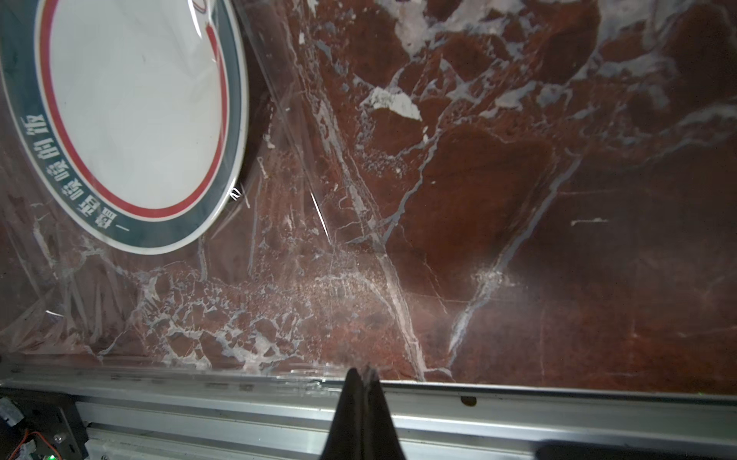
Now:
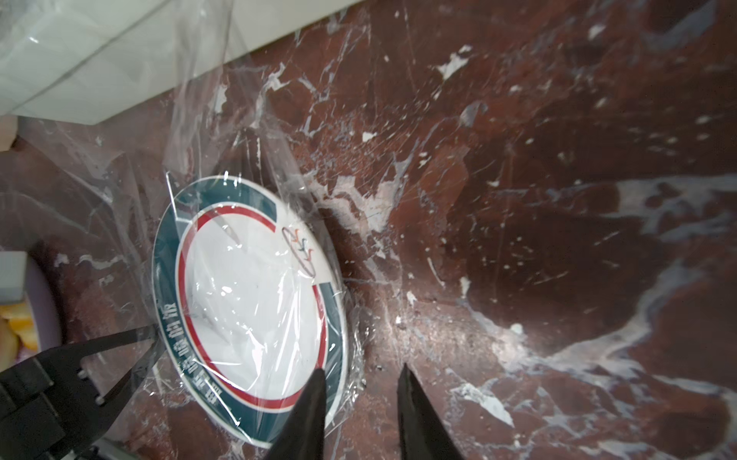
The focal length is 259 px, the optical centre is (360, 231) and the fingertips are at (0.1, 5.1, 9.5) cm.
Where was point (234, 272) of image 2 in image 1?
[110, 37]
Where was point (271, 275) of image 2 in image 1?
[158, 30]
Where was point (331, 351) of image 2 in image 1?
[232, 95]
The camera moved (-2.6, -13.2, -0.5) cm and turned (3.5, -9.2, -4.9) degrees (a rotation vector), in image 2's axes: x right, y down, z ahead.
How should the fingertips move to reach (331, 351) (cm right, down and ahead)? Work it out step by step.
Match in image 1: (232, 95)
Lens distortion: small
Without the rotation = (232, 95) rotated by (-3.5, 9.2, 4.9) degrees = (293, 114)
Parallax in y = 114 − 351 = -237 px
Pixels from centre = 114 − 231 = -117 px
Depth = (focal length × move down − pixels from centre × move ahead) ÷ parallax = (259 × (-13.2) − (-117) × (-0.5)) ÷ (-237) = (-3418.8 − 58.5) ÷ (-237) = -3477.3 ÷ (-237) = 14.7 cm
Right of the camera ≈ -1.6 cm
Down from the camera ≈ 6.4 cm
Offset = (right, down, depth) − fingertips = (-1.6, 6.4, 14.7) − (0.1, 5.1, 9.5) = (-1.7, 1.3, 5.2) cm
Between the fingers? no
